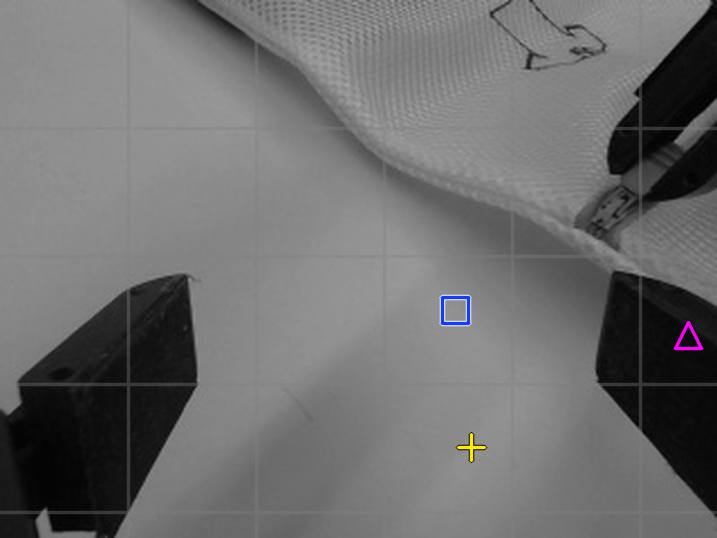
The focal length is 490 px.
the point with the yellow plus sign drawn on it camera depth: 0.164 metres
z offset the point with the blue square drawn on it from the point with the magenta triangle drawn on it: 0.115 metres
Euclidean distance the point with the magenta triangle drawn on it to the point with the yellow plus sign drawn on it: 0.102 metres
